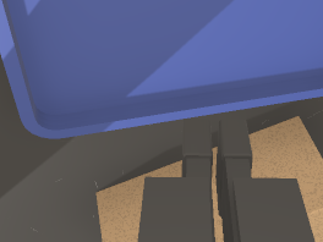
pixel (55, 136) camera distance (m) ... 0.266
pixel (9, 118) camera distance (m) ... 0.269
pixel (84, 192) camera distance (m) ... 0.332
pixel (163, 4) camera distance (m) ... 0.231
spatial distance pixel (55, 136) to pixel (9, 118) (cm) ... 2.8
